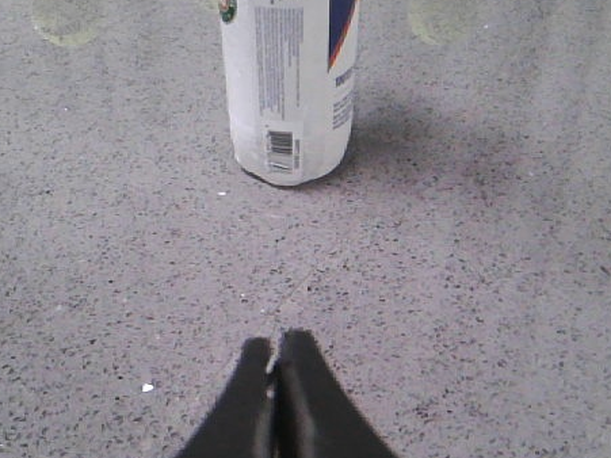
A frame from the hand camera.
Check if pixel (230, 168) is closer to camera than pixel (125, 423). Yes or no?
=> no
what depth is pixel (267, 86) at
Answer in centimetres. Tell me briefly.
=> The image puts pixel (267, 86) at a depth of 34.4 cm.
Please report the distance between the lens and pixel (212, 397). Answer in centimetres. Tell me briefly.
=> The scene depth at pixel (212, 397) is 29.2 cm.
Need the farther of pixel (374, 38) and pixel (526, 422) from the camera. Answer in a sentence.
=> From the camera's viewpoint, the farther of pixel (374, 38) and pixel (526, 422) is pixel (374, 38).
